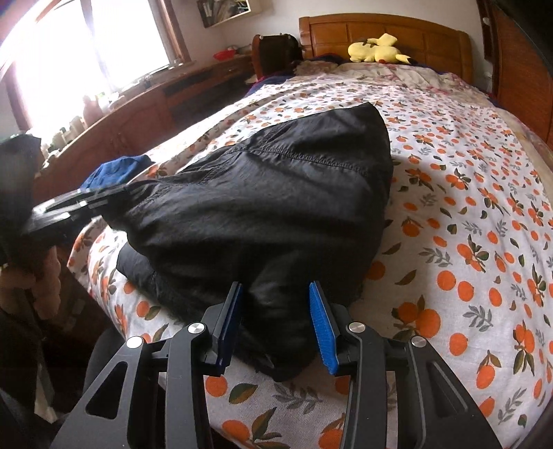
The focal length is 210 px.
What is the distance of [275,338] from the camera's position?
112mm

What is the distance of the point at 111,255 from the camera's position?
0.868 feet

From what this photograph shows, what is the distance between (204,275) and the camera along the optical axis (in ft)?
0.46

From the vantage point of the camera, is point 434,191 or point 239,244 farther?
point 434,191

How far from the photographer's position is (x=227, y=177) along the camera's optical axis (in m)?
0.21

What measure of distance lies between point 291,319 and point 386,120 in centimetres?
54.8

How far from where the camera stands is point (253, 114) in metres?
0.58

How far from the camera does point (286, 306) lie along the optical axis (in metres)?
0.12

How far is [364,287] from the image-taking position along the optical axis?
0.569 feet

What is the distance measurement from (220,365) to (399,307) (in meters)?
0.15

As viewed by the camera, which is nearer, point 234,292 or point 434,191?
point 234,292

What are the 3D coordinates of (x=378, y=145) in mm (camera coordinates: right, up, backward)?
(120, 105, -217)

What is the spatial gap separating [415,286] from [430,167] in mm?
249

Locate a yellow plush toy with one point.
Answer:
[377, 52]

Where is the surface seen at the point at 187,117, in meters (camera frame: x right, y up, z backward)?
(-0.615, 0.796, -1.189)

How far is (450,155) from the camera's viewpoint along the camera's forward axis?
296mm

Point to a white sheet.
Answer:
(467, 214)

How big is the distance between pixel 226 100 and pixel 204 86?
0.23m

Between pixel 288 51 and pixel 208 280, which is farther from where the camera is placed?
pixel 288 51
